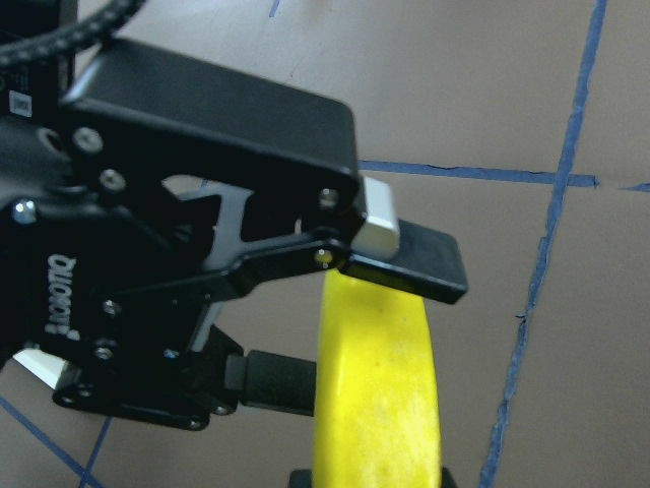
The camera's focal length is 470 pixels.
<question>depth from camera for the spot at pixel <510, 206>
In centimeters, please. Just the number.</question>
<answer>37.3</answer>
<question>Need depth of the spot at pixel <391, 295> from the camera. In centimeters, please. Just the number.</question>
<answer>14.8</answer>
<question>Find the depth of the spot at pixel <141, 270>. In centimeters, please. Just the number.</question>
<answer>15.1</answer>
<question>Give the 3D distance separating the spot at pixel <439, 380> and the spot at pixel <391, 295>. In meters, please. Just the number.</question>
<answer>0.235</answer>
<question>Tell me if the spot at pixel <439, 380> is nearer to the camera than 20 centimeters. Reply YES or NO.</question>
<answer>NO</answer>
